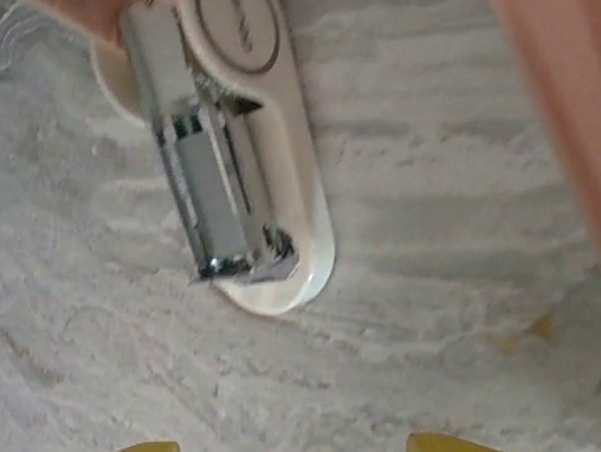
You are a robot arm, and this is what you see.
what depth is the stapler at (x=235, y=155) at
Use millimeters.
About 116 mm

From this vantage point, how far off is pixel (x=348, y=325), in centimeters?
About 12.7 cm

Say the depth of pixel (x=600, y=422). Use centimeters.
About 10.2 cm

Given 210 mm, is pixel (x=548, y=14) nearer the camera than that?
Yep

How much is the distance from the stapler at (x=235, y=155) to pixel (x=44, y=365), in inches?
About 4.7 in

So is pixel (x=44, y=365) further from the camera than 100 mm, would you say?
Yep

